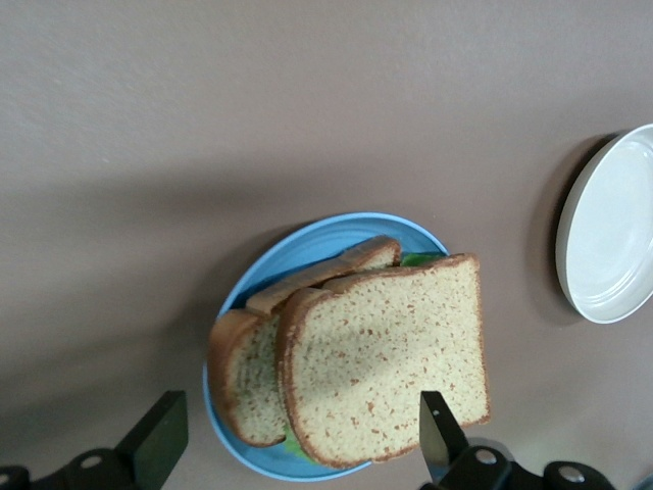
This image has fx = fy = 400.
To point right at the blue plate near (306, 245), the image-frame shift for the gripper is up.
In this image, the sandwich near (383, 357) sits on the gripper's right.
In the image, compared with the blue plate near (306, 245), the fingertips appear lower.
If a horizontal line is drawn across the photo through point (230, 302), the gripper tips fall below it.
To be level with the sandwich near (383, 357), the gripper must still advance 6.7cm.
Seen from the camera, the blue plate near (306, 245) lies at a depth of 25.0cm.
